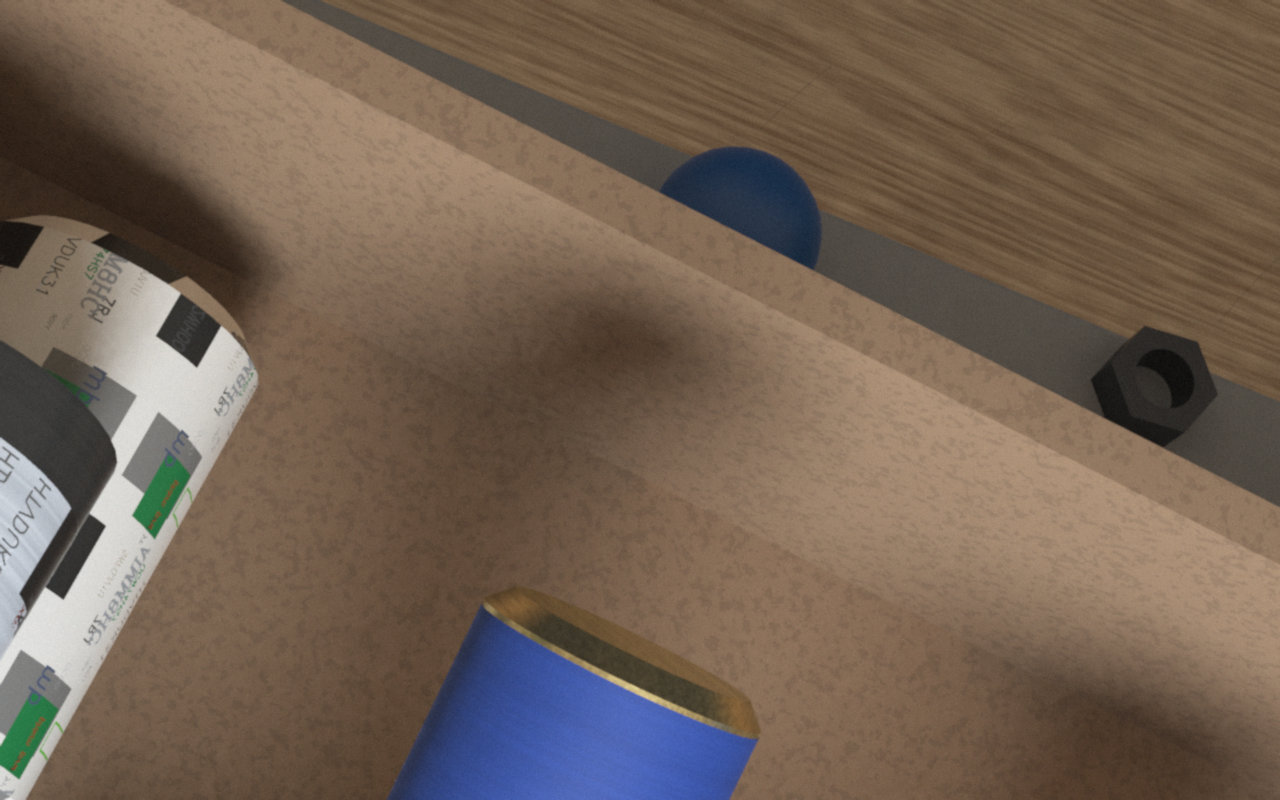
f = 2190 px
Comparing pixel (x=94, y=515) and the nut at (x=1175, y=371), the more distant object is the nut at (x=1175, y=371).
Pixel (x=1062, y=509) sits 17.7 inches from the camera.
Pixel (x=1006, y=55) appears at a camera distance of 59.7 inches.
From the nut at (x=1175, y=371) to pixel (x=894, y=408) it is 6.1 inches.
